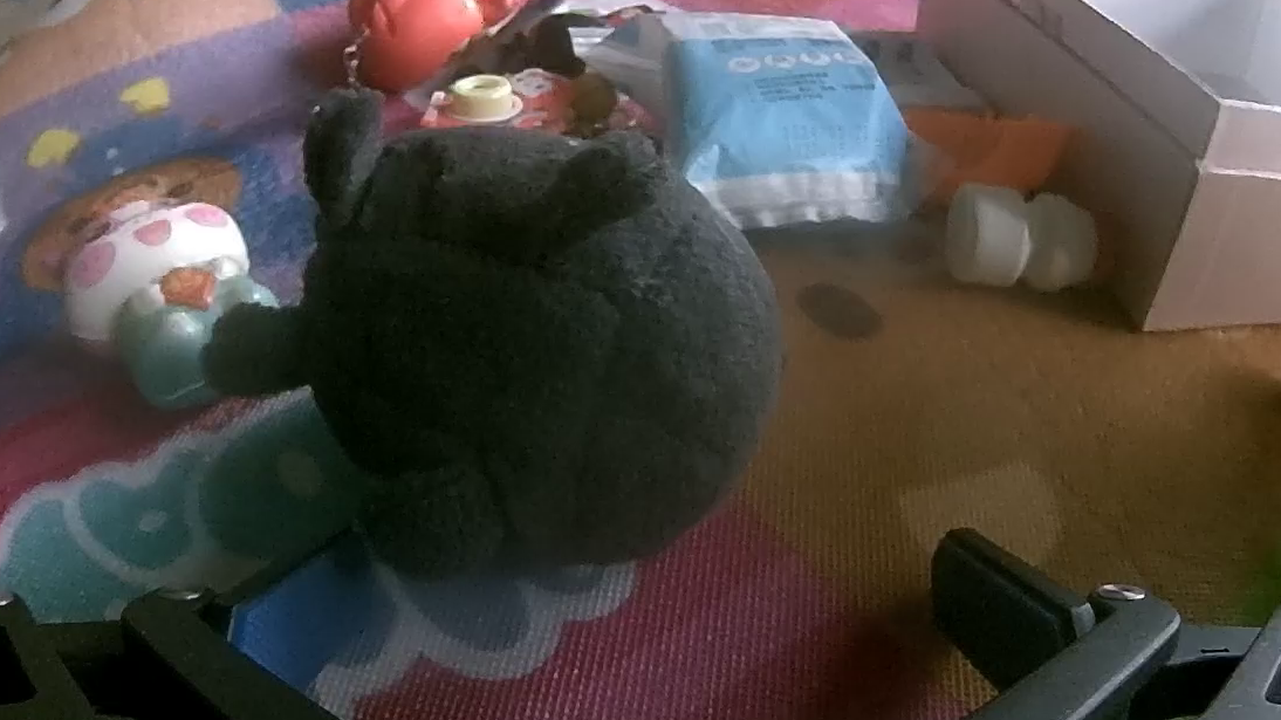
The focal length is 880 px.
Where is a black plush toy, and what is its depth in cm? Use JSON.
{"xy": [529, 342], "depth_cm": 12.7}
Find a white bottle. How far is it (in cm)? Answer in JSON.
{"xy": [1021, 237], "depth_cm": 20.6}
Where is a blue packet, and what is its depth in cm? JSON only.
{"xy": [787, 120], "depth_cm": 21.6}
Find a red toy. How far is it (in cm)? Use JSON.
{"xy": [436, 8], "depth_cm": 30.6}
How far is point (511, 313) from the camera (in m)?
0.127
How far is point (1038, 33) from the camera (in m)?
0.231
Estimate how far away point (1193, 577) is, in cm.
14.6
